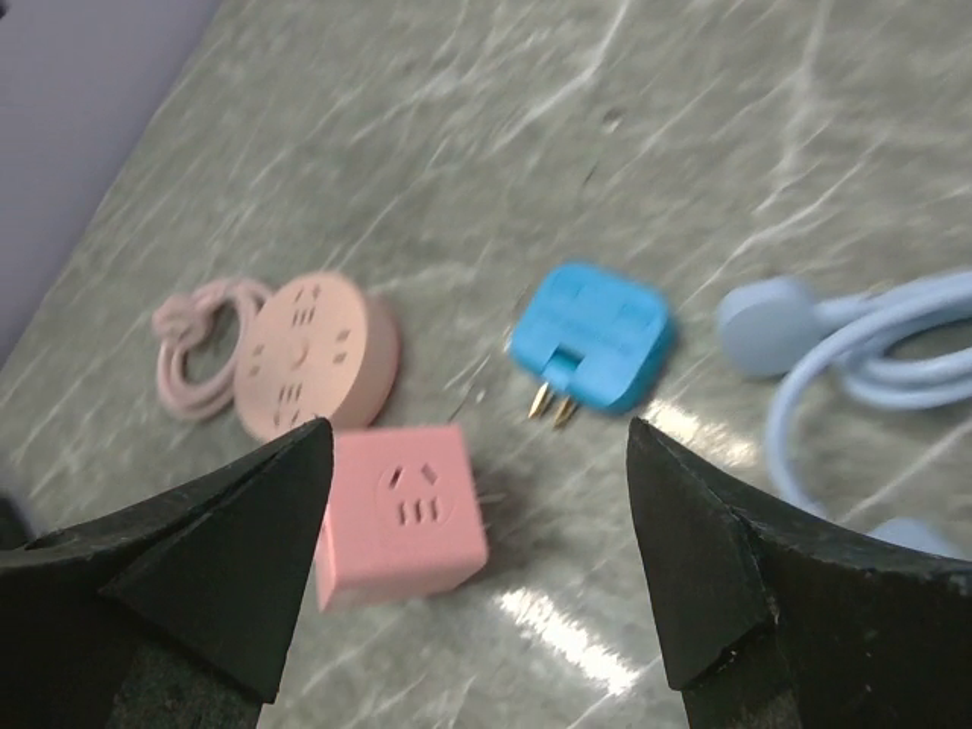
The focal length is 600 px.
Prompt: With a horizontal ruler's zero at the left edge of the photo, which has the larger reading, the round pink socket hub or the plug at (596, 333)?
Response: the plug

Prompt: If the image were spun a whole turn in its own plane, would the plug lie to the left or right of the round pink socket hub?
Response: right

